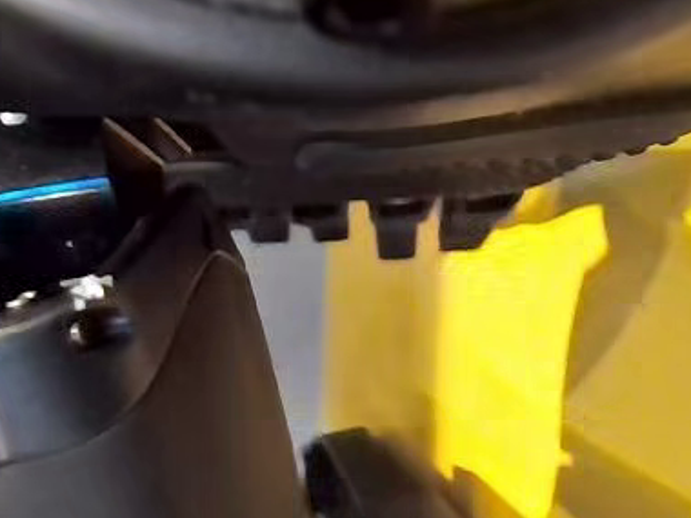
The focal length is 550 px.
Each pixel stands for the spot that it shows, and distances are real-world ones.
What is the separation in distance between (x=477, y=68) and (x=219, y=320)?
4.0cm

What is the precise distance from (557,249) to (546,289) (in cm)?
1.0

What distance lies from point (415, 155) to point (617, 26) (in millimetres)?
23

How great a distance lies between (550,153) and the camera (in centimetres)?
6.8

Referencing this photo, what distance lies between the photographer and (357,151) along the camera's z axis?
65mm

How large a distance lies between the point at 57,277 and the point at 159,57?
0.027m

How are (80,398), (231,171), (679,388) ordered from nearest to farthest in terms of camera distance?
(80,398)
(231,171)
(679,388)

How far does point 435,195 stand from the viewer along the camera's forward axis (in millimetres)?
79

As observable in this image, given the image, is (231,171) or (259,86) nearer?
(259,86)

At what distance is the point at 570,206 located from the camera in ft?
0.426

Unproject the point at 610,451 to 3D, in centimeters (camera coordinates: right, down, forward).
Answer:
(5.6, 4.1, 11.9)

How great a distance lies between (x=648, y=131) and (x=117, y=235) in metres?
0.061

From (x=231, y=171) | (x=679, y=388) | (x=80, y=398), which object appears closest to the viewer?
(x=80, y=398)

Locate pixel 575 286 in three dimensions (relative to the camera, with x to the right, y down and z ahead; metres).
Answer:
(0.052, 0.006, 0.129)

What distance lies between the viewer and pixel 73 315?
4.5 cm

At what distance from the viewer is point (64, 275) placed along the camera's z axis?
0.058 meters

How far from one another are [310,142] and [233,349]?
2.8cm

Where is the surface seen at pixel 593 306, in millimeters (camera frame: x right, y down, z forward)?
(54, 10, 124)

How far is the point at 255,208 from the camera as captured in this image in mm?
81

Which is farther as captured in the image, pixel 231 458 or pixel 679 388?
pixel 679 388

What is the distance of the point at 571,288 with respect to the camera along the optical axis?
0.129 metres

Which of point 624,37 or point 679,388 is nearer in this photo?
point 624,37

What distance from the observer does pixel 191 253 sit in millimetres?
64
